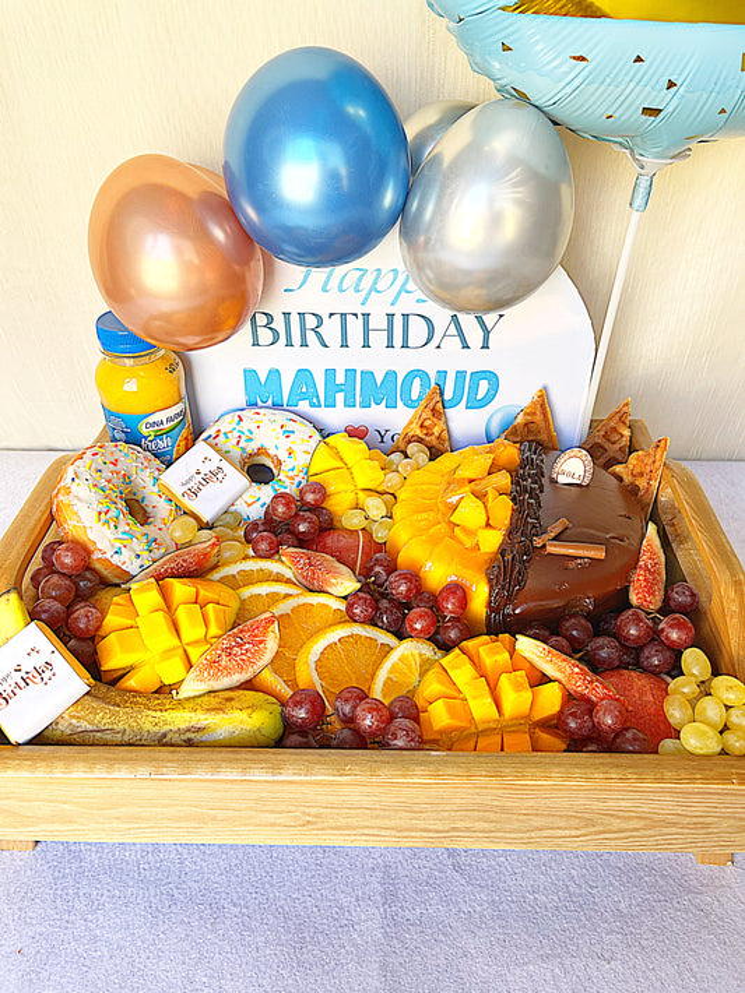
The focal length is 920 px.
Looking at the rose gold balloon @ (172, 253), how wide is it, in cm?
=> Approximately 14.1 centimeters
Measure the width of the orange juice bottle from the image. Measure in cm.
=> Approximately 7.2 centimeters
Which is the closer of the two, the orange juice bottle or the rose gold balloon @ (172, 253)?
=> The rose gold balloon
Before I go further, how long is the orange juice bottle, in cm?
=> Approximately 13.3 centimeters
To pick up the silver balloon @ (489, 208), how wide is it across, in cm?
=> Approximately 14.5 centimeters
